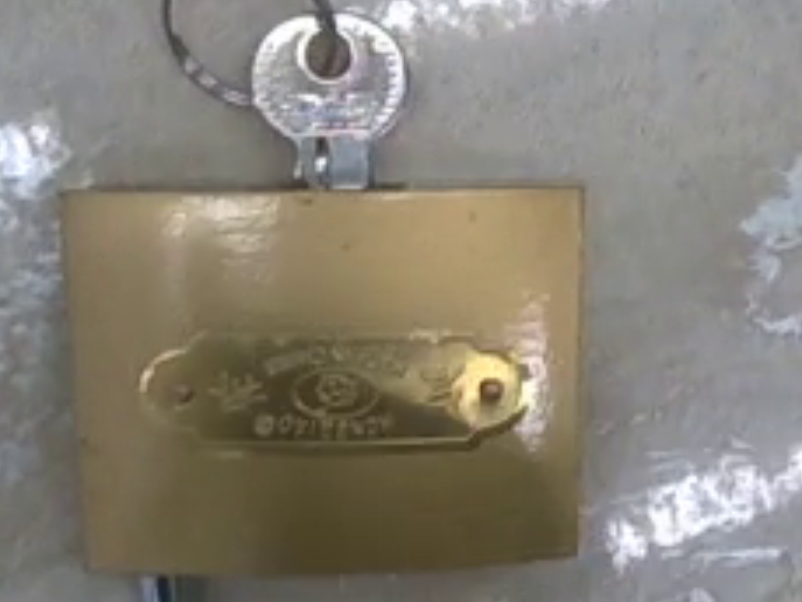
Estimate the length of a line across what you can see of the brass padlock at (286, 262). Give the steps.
Real size ≈ 6.5 cm
Edges: (64, 262), (583, 262)
Apparent size = 583 − 64 = 519 px
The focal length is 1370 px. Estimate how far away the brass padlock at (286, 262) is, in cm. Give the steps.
Depth = focal length × real size / apparent size = 1370 × 6.5 / 519 = 17.2 cm
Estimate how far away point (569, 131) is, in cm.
18.7
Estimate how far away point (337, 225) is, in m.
0.17
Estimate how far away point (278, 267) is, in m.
0.17
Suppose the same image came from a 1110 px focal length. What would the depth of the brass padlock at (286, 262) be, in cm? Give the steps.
Depth = focal length × real size / apparent size = 1110 × 6.5 / 519 = 13.9 cm
